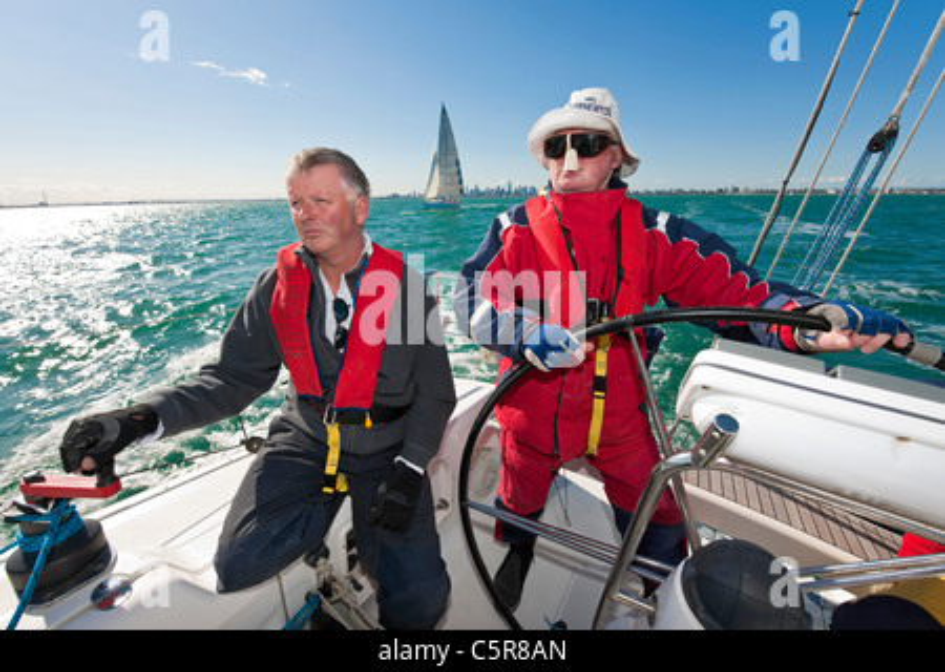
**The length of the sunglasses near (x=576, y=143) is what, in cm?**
Approximately 17.7 cm

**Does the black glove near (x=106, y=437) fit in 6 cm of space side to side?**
No

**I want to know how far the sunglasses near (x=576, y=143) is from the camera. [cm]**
Approximately 123.9 cm

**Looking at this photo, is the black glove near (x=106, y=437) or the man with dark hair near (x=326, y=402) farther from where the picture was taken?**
The man with dark hair

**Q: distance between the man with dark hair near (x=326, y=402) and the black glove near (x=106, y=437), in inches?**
Approximately 18.4 in

